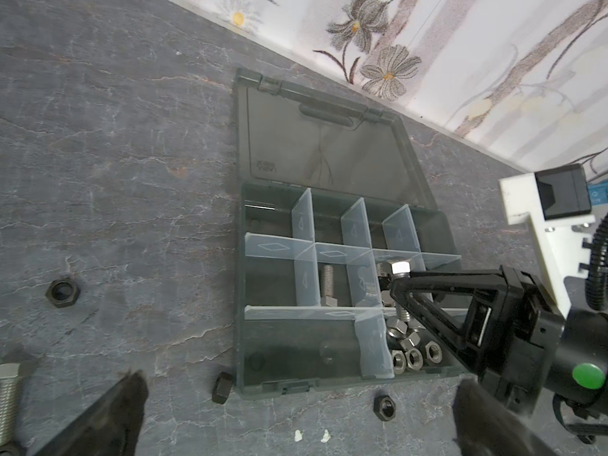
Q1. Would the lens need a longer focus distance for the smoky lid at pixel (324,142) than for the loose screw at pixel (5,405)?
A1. Yes

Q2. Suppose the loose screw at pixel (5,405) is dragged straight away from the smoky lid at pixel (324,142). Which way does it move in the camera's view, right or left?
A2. Left

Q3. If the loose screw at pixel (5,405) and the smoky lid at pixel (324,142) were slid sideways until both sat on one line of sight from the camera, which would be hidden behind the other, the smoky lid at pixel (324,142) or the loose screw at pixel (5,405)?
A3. The smoky lid

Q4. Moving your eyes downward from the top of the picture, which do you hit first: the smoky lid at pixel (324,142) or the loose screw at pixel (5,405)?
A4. The smoky lid

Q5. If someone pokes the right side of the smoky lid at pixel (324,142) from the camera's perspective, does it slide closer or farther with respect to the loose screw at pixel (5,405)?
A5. Closer

